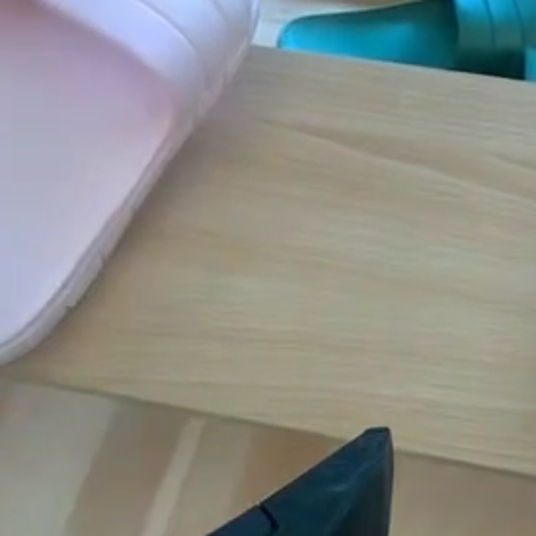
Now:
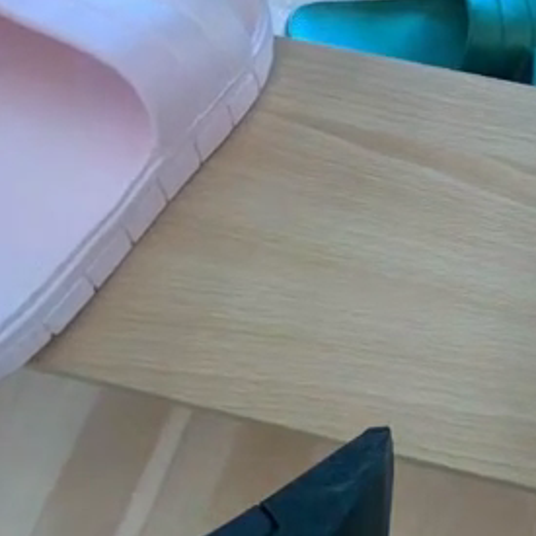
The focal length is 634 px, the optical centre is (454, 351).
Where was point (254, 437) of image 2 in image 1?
[266, 445]
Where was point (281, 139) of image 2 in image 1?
[280, 146]
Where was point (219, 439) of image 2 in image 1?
[231, 448]
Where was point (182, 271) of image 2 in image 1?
[187, 281]
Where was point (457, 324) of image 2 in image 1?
[461, 320]
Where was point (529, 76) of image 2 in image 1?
[521, 74]
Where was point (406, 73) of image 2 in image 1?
[400, 75]
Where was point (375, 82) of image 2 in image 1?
[370, 86]
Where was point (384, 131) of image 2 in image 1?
[381, 133]
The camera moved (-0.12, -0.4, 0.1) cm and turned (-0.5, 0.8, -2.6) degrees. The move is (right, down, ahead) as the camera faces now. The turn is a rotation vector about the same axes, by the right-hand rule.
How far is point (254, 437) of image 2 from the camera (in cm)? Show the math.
In image 1: (266, 445)
Lens distortion: small
Corrected for the turn = (266, 445) rotated by (0.5, -0.8, 2.6) degrees = (253, 431)
Parallax in y = 431 - 437 = -6 px, too small to triangulate
Depth ≈ 38.5 cm
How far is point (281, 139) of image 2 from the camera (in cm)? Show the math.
In image 1: (280, 146)
Lens distortion: small
Corrected for the turn = (280, 146) rotated by (0.5, -0.8, 2.6) degrees = (280, 131)
Parallax in y = 131 - 139 = -8 px, too small to triangulate
Depth ≈ 29.6 cm
